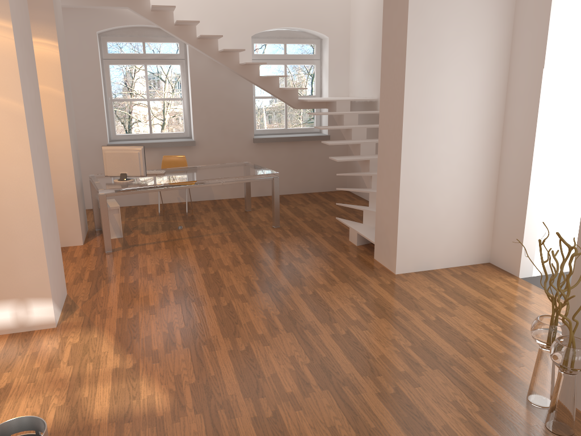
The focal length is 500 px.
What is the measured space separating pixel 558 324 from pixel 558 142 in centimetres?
237

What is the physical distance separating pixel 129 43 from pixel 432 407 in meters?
8.62

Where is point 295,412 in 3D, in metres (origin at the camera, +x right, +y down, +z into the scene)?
(0.03, 1.16, 3.00)

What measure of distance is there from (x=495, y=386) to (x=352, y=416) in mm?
997

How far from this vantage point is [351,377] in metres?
3.35

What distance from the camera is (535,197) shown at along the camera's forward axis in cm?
481

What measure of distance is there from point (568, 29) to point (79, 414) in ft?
16.0

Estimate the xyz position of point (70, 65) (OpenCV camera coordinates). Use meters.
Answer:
(-3.20, -2.22, 7.32)

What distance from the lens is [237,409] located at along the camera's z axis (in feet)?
9.94

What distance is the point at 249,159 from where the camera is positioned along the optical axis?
8.42 metres

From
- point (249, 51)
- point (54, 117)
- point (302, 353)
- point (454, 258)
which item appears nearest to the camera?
point (302, 353)

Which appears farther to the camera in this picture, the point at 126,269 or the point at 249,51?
the point at 249,51

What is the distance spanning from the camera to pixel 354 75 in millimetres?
8358

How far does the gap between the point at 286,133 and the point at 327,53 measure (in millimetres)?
1512

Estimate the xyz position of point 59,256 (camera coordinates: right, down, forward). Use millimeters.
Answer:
(-2060, 341, 4483)

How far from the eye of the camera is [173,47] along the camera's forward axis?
378 inches

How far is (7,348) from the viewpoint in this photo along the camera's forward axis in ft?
12.3

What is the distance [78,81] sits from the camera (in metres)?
7.40

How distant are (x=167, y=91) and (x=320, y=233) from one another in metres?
5.05

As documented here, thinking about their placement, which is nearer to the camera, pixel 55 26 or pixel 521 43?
pixel 521 43

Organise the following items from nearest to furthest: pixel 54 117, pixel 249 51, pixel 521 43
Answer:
pixel 521 43 → pixel 54 117 → pixel 249 51

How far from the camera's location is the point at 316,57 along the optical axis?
28.4 ft
